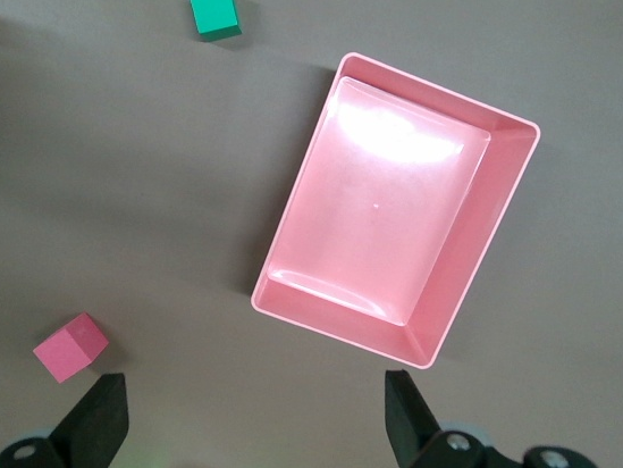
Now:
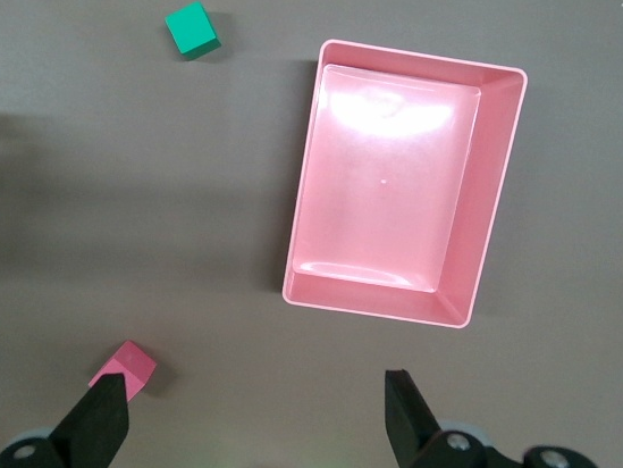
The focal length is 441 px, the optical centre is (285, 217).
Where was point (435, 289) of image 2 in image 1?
[404, 323]
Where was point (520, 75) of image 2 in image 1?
[533, 129]
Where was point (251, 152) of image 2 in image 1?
[249, 148]
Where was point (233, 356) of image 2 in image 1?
[188, 350]
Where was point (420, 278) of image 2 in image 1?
[392, 310]
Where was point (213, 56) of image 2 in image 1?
[231, 42]
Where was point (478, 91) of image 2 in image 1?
[488, 136]
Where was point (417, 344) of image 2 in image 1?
[375, 375]
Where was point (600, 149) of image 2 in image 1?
[595, 218]
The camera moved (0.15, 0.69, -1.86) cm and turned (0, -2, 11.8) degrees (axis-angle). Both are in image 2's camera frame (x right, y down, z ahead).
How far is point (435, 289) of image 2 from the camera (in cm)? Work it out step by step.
Match in image 1: (404, 323)
Lens distortion: small
Without the rotation = (404, 323) rotated by (0, 2, -11.8) degrees = (440, 296)
Shift in y = 296 - 289 = 7 px, too small to triangulate
Depth by eye: about 65.3 cm
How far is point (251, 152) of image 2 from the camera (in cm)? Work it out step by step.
Match in image 1: (249, 148)
Lens distortion: small
Without the rotation = (249, 148) rotated by (0, 2, -11.8) degrees = (251, 155)
Shift in y = 155 - 152 = 3 px, too small to triangulate
Depth by eye: about 62.3 cm
